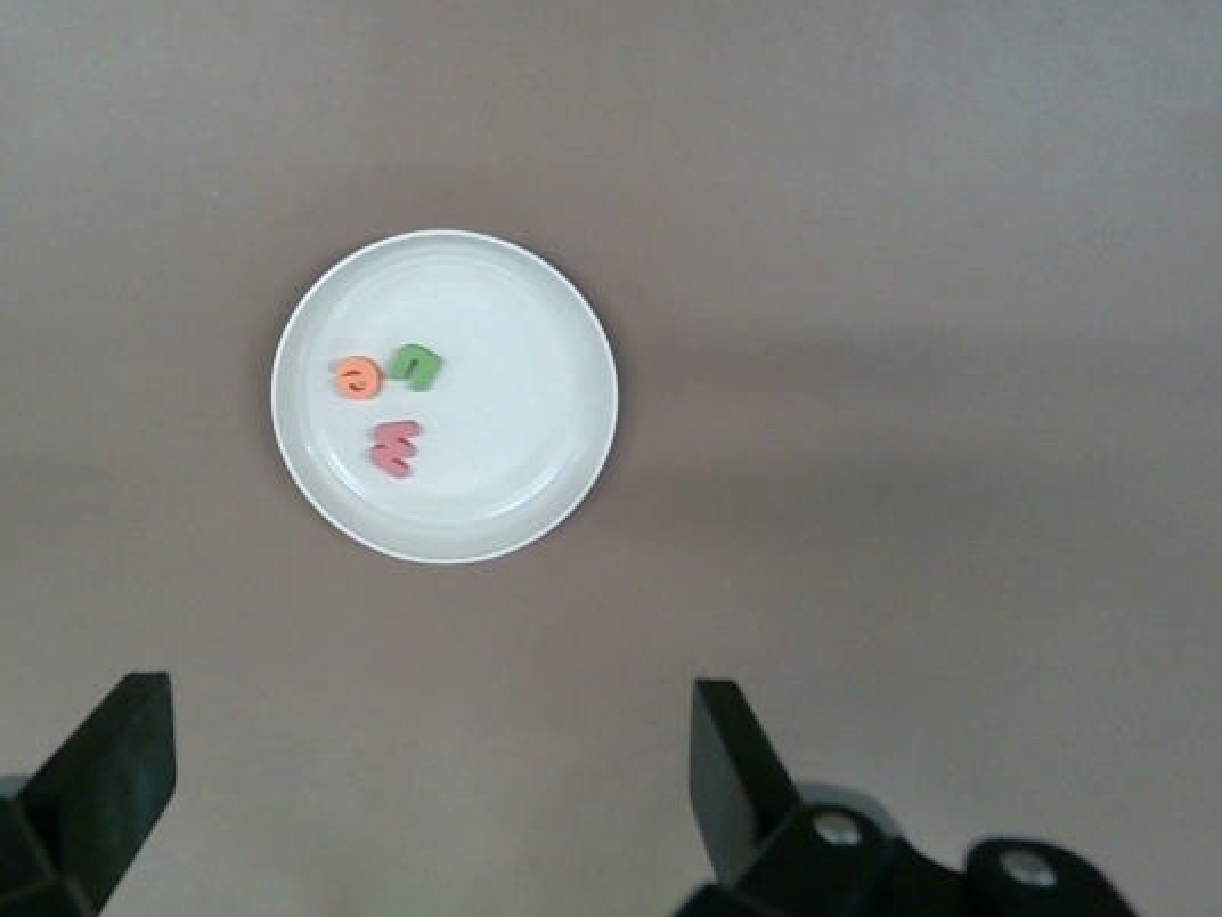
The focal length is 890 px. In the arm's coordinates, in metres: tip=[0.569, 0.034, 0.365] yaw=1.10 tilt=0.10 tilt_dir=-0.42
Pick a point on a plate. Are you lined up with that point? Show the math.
Plate: at (509, 436)
Spot straight below the gripper: (470, 347)
Gap right in the image ≈ 0.022 m
Gap up in the image ≈ -0.055 m
Image right, in the arm's axes = (cos(yaw), sin(yaw)) = (cos(1.10), sin(1.10)) = (0.454, 0.891)
Image up, in the arm's axes = (-sin(yaw), cos(yaw)) = (-0.891, 0.454)
Move = gap right × image right + gap up × image up = 0.022 × (0.454, 0.891) + (-0.055) × (-0.891, 0.454) = (0.059, -0.005) m
Goal = tip + move = (0.569, 0.034) + (0.059, -0.005) = (0.628, 0.029) m
Length of the move = √(0.059² + (-0.005)²) = 0.059 m
Lined up (within 0.02 m)? 0.059 ≥ 0.02, so no
